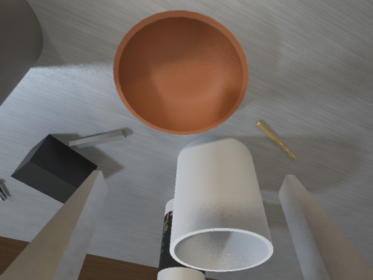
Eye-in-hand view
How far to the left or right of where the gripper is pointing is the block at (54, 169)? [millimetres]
Left by 114 mm.
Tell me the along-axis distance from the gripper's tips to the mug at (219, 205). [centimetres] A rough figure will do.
Around 1 cm.
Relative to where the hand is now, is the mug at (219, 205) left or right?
Right.
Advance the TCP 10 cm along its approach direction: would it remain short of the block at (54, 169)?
No.
